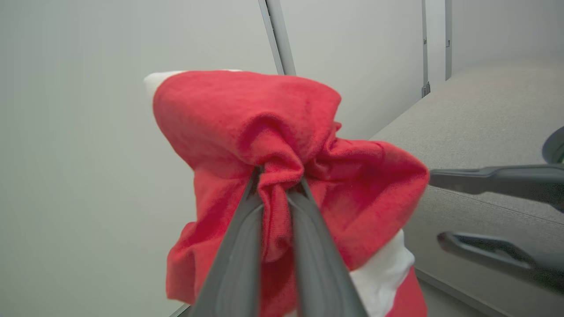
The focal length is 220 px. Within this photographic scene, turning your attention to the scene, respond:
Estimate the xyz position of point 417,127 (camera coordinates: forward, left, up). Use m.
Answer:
(0.570, -0.364, 0.064)

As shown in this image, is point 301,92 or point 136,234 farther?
point 136,234

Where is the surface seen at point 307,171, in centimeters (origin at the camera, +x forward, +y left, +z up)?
(9.4, -1.1, -0.9)

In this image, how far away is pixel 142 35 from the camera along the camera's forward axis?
0.460 metres

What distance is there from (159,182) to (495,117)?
0.828 meters

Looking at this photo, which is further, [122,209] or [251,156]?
[122,209]

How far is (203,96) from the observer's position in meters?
0.098

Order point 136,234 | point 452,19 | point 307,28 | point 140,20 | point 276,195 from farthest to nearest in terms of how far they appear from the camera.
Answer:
point 452,19
point 307,28
point 136,234
point 140,20
point 276,195

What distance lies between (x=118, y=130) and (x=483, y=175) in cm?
59.2

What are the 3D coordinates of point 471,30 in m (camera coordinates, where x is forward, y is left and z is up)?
(1.110, -1.032, 0.664)

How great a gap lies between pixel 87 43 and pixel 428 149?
29.65 inches

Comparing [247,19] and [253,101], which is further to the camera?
[247,19]

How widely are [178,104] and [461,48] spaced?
164.7 centimetres

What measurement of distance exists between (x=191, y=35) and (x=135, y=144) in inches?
11.67

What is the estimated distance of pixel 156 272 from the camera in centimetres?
56.5

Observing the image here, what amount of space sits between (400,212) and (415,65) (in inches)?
60.14

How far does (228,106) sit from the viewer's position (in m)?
0.087

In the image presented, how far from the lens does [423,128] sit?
0.554 metres

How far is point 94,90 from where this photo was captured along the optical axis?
42.7 cm

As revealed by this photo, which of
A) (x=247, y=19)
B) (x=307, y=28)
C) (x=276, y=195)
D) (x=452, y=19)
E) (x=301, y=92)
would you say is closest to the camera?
(x=276, y=195)

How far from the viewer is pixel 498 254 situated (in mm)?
78

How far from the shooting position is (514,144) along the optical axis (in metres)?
0.391

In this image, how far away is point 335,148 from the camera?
9.4 centimetres
